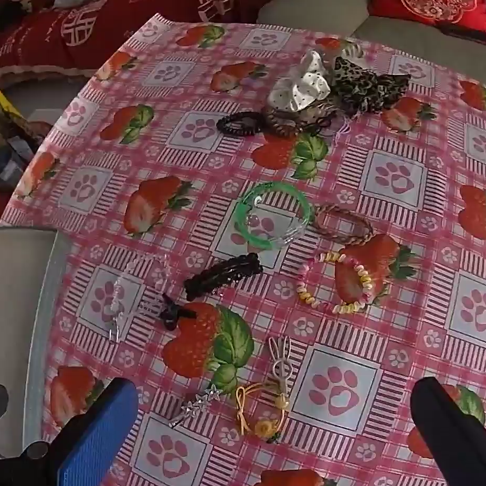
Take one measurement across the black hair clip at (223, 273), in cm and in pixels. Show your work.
True size: about 8.1 cm
Edges: (185, 289), (258, 260)
Size in pixels = sqrt((258 - 185)^2 + (289 - 260)^2) = 79 px
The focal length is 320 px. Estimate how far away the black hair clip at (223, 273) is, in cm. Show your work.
Distance from the camera = focal length * true size / size in pixels = 320 * 8.1 / 79 = 32.8 cm
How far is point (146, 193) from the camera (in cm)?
36.3
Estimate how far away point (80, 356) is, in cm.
31.2
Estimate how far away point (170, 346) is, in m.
0.309
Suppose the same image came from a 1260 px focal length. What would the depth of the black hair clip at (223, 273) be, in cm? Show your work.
Distance from the camera = focal length * true size / size in pixels = 1260 * 8.1 / 79 = 129.2 cm
